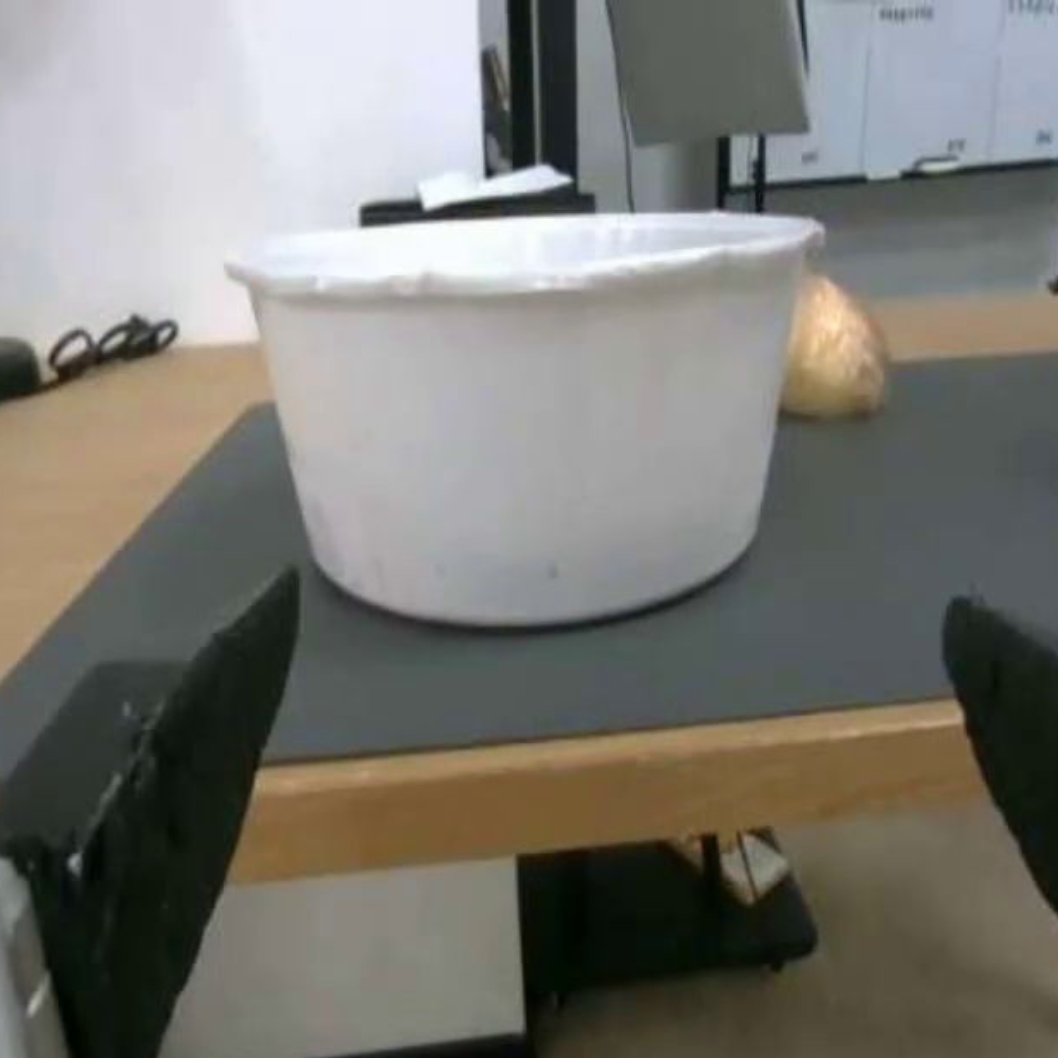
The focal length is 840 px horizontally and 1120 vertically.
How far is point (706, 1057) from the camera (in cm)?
114.6
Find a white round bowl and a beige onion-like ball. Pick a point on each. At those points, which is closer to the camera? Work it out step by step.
White round bowl: pixel (527, 415), depth ≈ 25.6 cm
Beige onion-like ball: pixel (830, 353), depth ≈ 48.4 cm
Comparison: 25.6 < 48.4
Answer: white round bowl
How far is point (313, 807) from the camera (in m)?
0.24
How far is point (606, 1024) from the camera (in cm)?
119.3
